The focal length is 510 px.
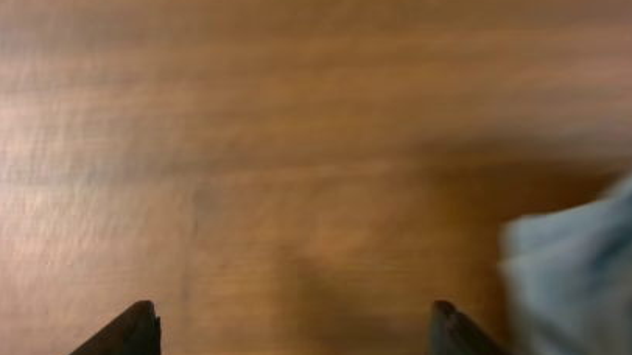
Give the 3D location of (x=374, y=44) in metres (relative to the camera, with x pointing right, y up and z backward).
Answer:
(0.019, 0.043, -0.163)

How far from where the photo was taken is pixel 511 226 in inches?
6.49

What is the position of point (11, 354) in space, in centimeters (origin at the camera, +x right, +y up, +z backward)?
(-9.1, -5.3, -15.0)

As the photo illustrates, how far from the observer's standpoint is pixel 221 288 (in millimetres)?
156

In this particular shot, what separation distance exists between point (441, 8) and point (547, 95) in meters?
0.045

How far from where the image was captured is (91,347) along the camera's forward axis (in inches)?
2.90

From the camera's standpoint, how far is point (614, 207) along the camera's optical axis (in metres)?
0.168

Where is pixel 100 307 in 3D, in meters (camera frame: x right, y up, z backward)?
(-0.066, -0.039, -0.153)

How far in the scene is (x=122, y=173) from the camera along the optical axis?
15.5cm

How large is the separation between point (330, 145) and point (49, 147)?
8.8cm

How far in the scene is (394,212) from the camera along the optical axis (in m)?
0.162

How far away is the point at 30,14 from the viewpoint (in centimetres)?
15.4

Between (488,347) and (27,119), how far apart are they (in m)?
0.145

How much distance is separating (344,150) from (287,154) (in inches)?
0.72

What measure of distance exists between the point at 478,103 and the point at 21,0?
0.151m

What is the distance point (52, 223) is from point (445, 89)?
0.429 feet

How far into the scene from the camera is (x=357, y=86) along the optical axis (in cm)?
16.2

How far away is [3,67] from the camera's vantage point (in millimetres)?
153
